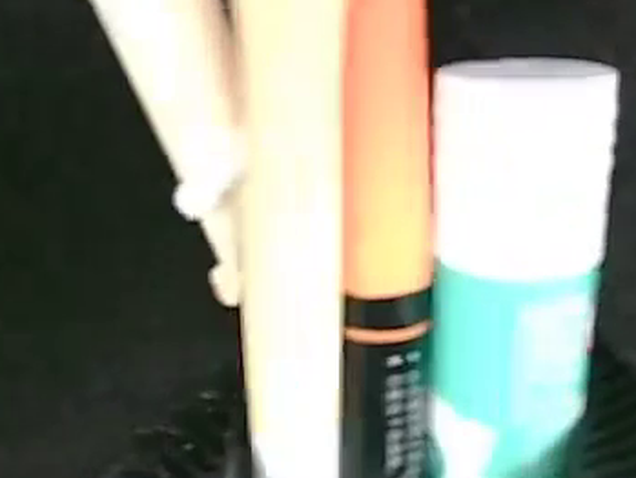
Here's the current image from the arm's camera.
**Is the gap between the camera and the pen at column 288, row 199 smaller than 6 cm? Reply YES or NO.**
NO.

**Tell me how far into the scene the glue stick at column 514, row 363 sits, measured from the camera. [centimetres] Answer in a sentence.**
Seen from the camera, the glue stick at column 514, row 363 lies at a depth of 10 cm.

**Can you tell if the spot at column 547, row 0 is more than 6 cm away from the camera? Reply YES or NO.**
YES.

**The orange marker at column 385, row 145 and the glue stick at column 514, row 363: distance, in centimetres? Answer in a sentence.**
The distance of the orange marker at column 385, row 145 from the glue stick at column 514, row 363 is about 3 cm.

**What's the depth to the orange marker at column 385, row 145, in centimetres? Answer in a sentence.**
Measured from the camera, the orange marker at column 385, row 145 is 9 cm away.

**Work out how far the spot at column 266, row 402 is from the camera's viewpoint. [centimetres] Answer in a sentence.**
The distance from the camera to the spot at column 266, row 402 is 10 cm.

